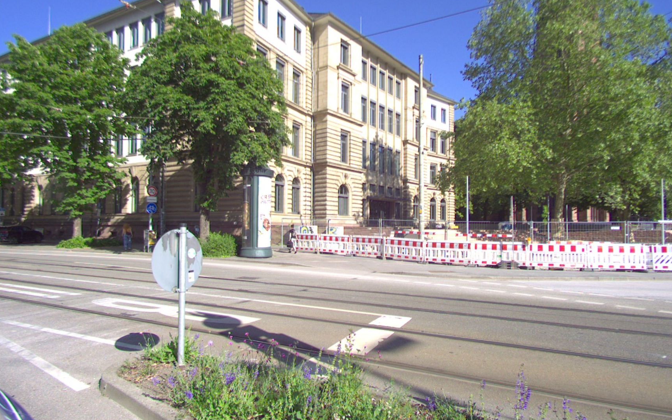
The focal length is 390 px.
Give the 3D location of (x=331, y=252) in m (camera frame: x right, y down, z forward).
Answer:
(-0.23, 2.32, 21.77)

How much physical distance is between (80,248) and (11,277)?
15.7 metres

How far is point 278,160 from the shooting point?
2343cm

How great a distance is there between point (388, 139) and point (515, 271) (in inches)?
1202

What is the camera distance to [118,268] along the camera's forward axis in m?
14.3

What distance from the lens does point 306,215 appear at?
1337 inches

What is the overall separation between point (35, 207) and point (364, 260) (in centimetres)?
3757

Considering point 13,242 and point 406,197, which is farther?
point 406,197

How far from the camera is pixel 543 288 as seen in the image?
34.8ft

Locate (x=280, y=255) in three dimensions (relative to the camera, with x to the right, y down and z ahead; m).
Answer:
(-3.09, 2.43, 21.46)

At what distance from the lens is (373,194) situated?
4117cm

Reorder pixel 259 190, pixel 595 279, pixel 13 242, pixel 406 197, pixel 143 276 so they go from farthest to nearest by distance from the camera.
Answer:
pixel 406 197 → pixel 13 242 → pixel 259 190 → pixel 595 279 → pixel 143 276

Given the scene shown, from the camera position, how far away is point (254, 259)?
1885 centimetres

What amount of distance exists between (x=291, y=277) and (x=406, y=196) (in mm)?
35131

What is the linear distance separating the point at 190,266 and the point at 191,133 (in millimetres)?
7201

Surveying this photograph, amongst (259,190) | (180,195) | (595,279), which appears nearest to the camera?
(595,279)

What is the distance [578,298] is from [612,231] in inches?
2219

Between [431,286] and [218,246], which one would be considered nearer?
[431,286]

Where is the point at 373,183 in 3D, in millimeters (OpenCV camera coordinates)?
(3948, -2715, 41215)

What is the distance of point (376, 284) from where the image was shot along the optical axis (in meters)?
10.6

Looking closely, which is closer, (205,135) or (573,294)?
(573,294)

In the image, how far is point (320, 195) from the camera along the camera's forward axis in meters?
34.1

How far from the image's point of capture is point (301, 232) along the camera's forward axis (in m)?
27.4
